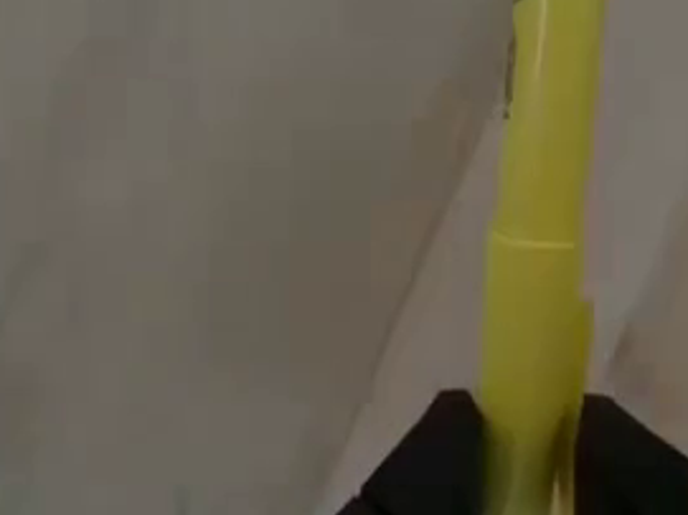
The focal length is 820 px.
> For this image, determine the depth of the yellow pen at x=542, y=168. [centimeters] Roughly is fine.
It's about 9 cm away.
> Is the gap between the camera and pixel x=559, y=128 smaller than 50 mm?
No
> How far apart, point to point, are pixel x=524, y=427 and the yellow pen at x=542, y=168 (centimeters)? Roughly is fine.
It comes to 3 cm.
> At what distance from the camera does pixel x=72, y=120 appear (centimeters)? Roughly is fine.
Looks like 16 cm.
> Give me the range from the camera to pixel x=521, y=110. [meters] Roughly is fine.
0.09 m from the camera.
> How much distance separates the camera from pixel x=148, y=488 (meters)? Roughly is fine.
Around 0.17 m.
